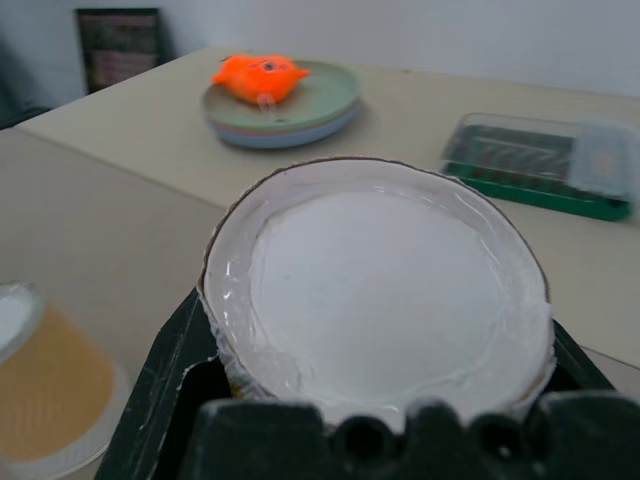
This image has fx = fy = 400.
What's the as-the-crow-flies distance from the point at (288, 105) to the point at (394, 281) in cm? approx. 47.3 cm
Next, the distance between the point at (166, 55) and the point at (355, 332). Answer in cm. approx. 98.5 cm
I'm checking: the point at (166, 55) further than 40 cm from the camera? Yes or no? yes
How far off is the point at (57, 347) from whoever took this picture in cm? approx. 18.6 cm
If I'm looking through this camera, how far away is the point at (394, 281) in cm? approx. 6.9 cm
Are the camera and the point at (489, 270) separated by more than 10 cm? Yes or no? no
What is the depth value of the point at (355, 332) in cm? approx. 6.5 cm
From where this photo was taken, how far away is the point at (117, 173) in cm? approx. 46.8 cm
